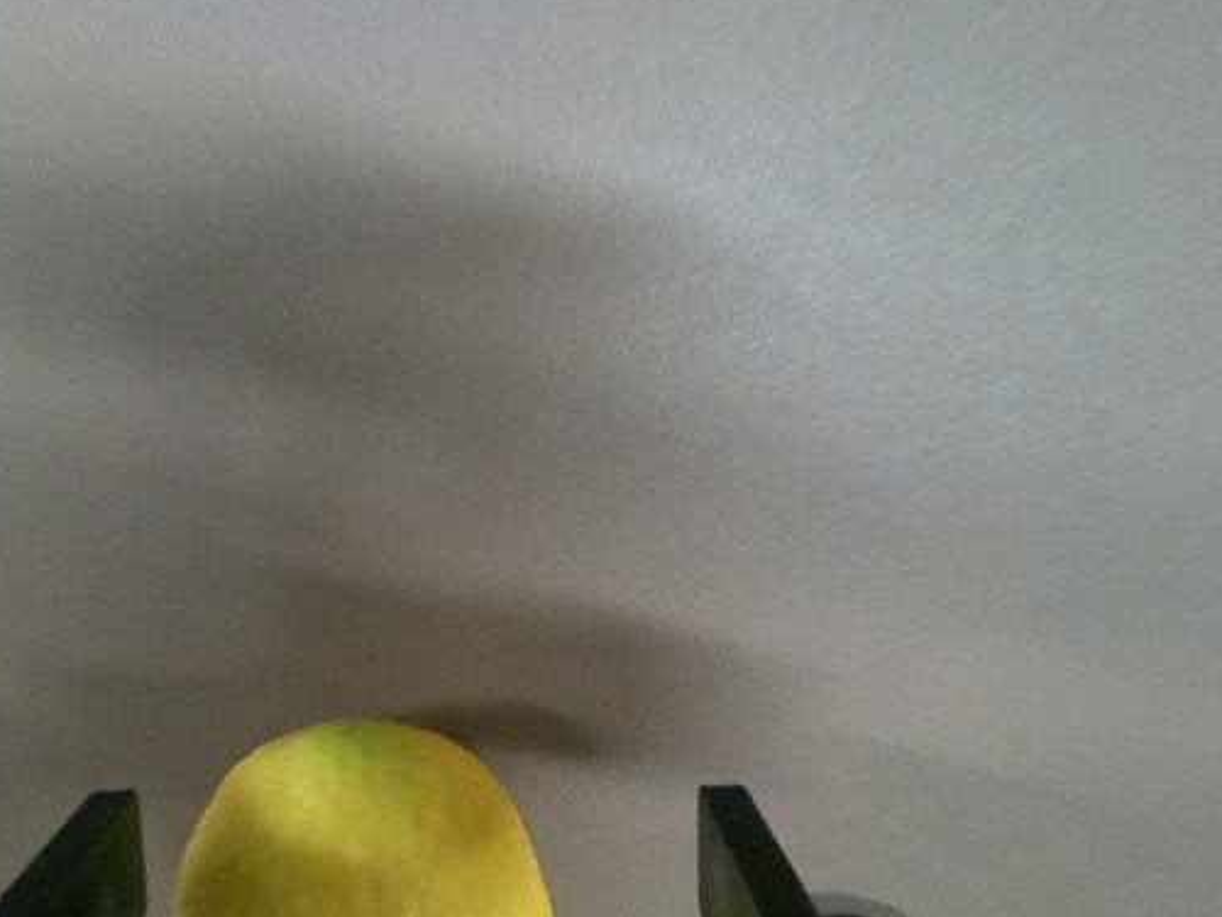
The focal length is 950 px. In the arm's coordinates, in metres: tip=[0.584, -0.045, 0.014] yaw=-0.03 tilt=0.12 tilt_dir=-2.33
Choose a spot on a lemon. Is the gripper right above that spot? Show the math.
Lemon: at (362, 898)
Where the gripper would land: (422, 800)
Offset right in the picture ~ -0.004 m
Offset up in the picture ~ 0.004 m
Picture right, in the arm's axes = (cos(yaw), sin(yaw)) = (cos(-0.03), sin(-0.03)) = (1.000, -0.030)
Picture up, in the arm's axes = (-sin(yaw), cos(yaw)) = (0.030, 1.000)
Move = offset right * picture right + offset up * picture up = -0.004 * (1.000, -0.030) + 0.004 * (0.030, 1.000) = (-0.004, 0.004) m
New position = tip + move = (0.584, -0.045) + (-0.004, 0.004) = (0.580, -0.041) m
Distance to move = sqrt((-0.004)**2 + 0.004**2) = 0.006 m
Lined up (within 0.02 m)? 0.006 < 0.02, so yes
